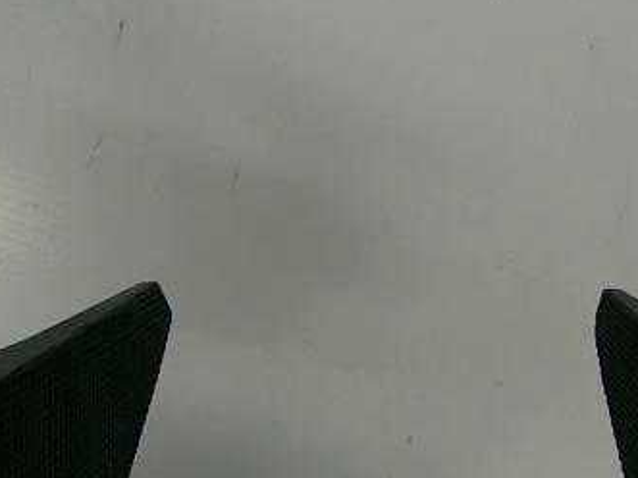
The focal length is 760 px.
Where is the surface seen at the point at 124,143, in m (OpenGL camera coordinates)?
(-0.088, 0.044, -0.353)

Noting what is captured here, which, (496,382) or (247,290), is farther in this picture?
(496,382)

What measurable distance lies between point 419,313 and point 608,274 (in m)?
0.142

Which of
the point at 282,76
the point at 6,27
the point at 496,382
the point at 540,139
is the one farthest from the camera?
the point at 540,139

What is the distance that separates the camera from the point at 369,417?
39.0 cm

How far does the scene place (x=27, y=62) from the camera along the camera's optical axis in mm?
341

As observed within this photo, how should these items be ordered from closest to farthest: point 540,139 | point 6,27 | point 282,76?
point 6,27 → point 282,76 → point 540,139

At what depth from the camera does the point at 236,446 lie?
0.363 m

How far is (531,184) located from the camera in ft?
1.462

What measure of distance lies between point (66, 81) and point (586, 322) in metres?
0.321

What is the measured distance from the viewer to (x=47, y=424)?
0.108 meters

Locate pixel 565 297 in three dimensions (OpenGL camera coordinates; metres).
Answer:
(0.150, -0.036, -0.448)

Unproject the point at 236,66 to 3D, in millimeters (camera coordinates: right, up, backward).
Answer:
(-40, 86, -378)

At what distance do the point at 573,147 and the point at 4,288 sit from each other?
32.8 cm

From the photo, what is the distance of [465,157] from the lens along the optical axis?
1.403 ft

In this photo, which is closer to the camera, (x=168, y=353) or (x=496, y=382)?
(x=168, y=353)

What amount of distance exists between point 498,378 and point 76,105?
263 mm

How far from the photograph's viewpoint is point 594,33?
478 mm

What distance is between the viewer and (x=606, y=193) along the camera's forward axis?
46.9 cm

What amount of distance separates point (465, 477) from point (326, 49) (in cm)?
24.3

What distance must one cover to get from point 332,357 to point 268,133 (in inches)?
4.60

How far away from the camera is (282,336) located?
37.6 centimetres
